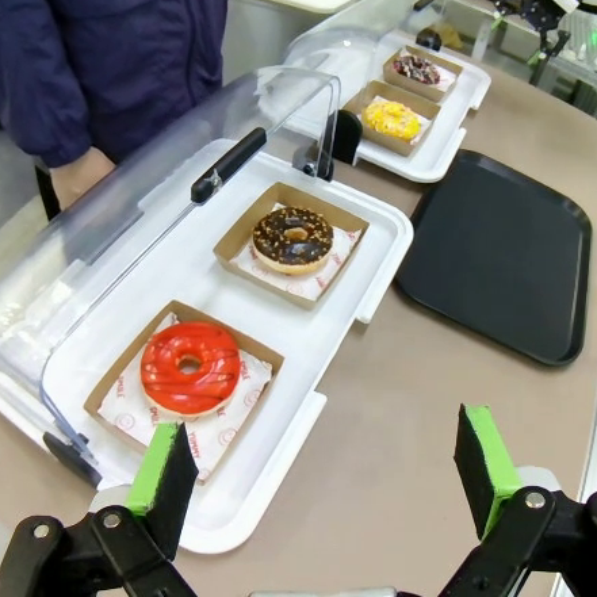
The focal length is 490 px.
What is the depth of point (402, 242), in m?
0.583
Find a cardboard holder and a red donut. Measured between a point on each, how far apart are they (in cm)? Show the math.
Cardboard holder: at (279, 194), depth ≈ 60.9 cm
Red donut: at (190, 363), depth ≈ 44.7 cm
Difference across the image ≈ 20.7 cm
Depth difference = 60.9 − 44.7 = 16.2 cm
Total distance = √(difference across the image² + depth difference²) = √(20.7² + 16.2²) = 26.3 cm
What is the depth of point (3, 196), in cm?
168.6
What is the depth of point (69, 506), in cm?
38.0
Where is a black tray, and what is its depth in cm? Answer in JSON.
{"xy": [496, 261], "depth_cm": 62.4}
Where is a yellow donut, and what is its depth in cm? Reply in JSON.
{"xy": [387, 117], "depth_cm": 73.3}
